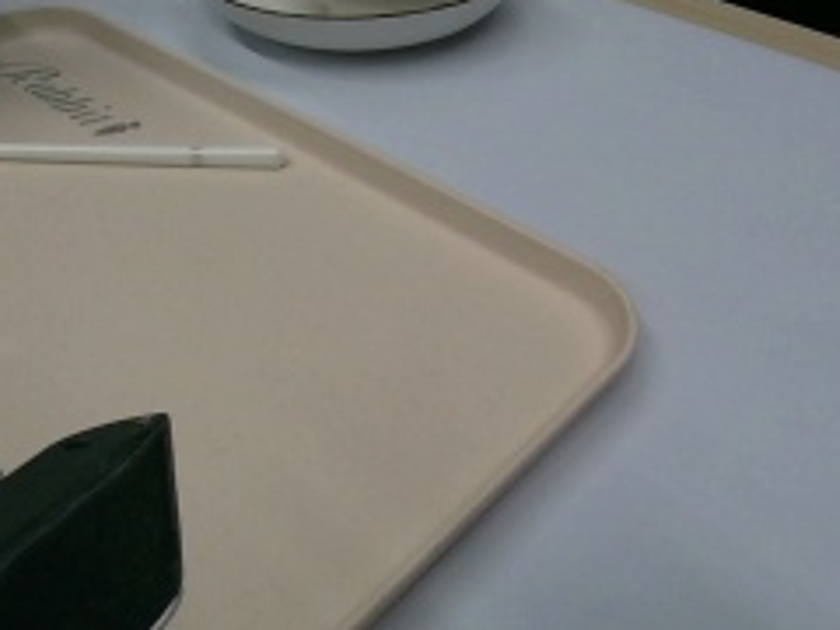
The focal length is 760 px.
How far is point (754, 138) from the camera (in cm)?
34.7
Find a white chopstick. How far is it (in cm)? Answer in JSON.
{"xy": [12, 152], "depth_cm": 31.8}
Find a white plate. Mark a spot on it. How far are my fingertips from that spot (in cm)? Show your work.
Where the fingertips would meet: at (531, 425), depth ≈ 11.2 cm
White plate: at (316, 22), depth ≈ 36.1 cm
Forward = object depth − fingertip depth = 36.1 − 11.2 = 24.9 cm
Right of the fingertips ≈ -8.2 cm
Down from the fingertips ≈ -17.7 cm
Total distance = √(forward² + right² + down²) = √(24.9² + (-8.2)² + (-17.7)²) = 31.6 cm
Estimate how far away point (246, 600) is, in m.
0.19
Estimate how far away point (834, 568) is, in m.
0.20
